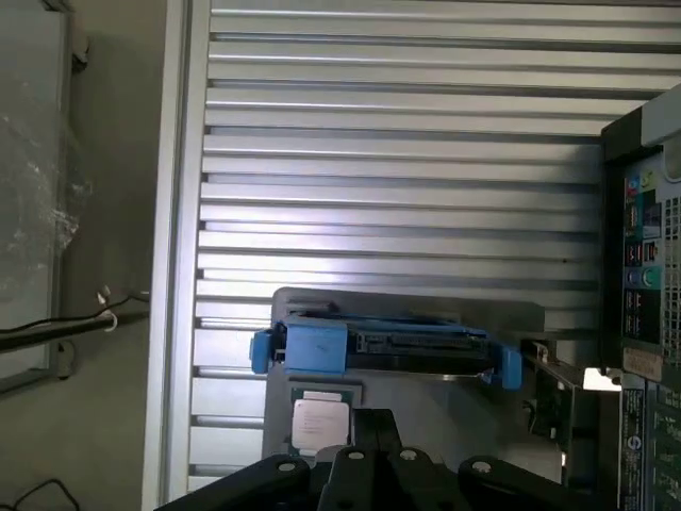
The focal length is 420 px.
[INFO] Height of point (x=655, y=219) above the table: 0.052 m.
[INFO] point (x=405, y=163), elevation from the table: 0.000 m.
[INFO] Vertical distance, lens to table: 0.340 m.
